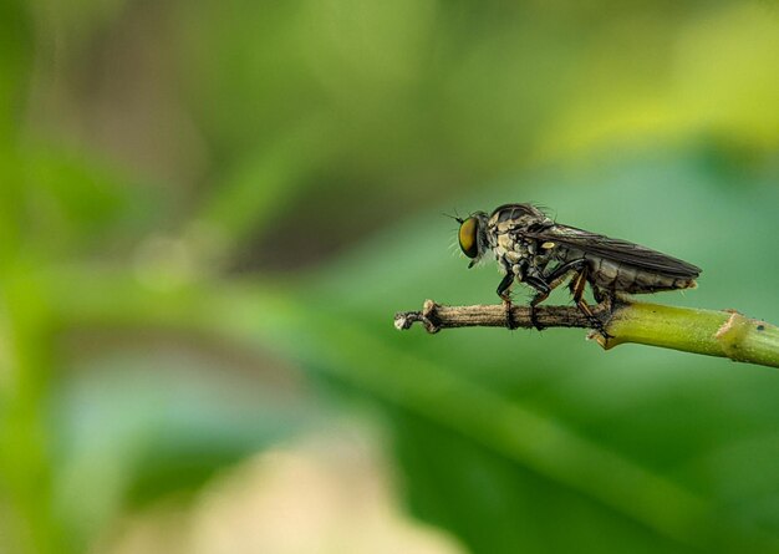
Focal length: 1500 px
**quick q: point [488, 344] farther from cam than the robber fly at [565, 259]? (yes/no)**
yes

**How far into the scene is point [719, 213], counting from the camera?**
~11.6 centimeters

**In three-dimensional space, how far apart are point [719, 213] and the robber fly at [565, 259]?**
~2.9 centimeters

**Between point [326, 357] and point [488, 344], how far is it?**
~1.6 centimeters

**So how far away from us is point [539, 467] in this picture?**
~10.7 centimeters

**What's the depth of point [326, 357] in this frame?**
~12.3 centimeters

